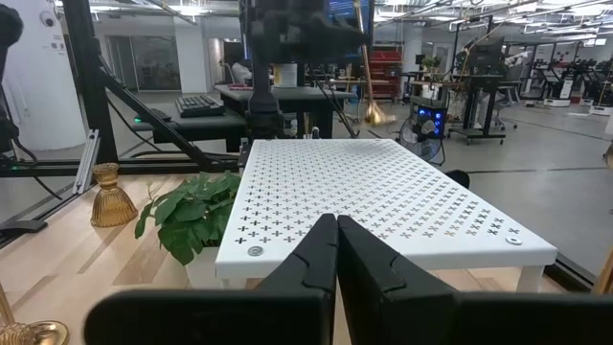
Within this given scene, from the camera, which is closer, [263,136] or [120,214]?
[120,214]

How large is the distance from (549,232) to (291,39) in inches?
107.77

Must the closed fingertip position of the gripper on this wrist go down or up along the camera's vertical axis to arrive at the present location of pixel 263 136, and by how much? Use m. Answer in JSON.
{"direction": "up", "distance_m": 0.109}

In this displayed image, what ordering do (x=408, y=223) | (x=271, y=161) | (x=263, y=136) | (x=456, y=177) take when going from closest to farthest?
1. (x=408, y=223)
2. (x=271, y=161)
3. (x=456, y=177)
4. (x=263, y=136)

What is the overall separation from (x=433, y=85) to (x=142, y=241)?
4.66m

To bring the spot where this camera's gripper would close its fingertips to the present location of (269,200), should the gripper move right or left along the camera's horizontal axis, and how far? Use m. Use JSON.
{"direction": "left", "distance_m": 0.042}

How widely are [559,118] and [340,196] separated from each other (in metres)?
6.57

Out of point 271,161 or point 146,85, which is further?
point 146,85

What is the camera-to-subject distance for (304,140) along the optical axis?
0.48 metres

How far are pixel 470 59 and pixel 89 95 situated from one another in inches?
182.46

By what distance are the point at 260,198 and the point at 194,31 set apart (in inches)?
166.18

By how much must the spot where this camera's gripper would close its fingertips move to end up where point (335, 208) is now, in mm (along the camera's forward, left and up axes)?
(145, -13, -8)

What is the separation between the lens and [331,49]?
42.5 centimetres

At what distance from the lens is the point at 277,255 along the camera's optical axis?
0.620 feet

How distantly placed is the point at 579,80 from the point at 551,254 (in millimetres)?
6454

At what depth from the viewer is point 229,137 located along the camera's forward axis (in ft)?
3.57

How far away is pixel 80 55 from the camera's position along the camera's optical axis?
0.62m

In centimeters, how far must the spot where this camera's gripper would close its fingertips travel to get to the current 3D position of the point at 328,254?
3.6

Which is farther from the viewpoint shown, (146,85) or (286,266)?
(146,85)

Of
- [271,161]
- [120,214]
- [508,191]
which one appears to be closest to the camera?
[271,161]

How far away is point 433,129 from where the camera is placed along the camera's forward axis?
3.87 meters

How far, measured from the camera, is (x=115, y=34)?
3.71 meters

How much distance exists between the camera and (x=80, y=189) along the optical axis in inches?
24.32

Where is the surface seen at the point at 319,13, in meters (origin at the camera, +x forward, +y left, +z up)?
(0.403, -0.017, 0.210)

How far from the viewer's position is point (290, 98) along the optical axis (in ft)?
3.69

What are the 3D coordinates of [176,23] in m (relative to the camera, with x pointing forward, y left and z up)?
(3.778, 1.585, 1.856)

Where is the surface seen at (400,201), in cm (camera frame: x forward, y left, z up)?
(26.8, -8.1, -2.3)
